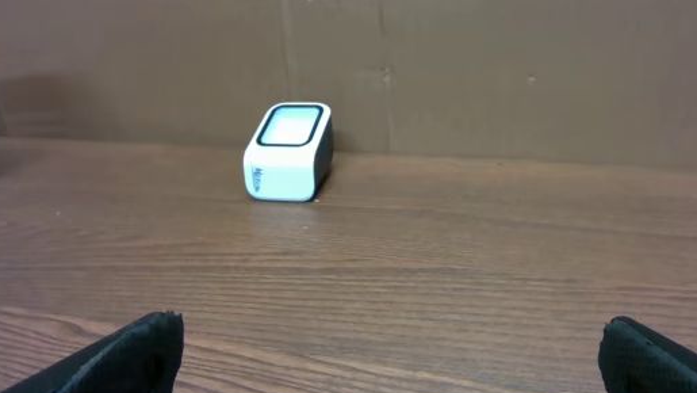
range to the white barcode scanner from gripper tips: 44.2 cm.
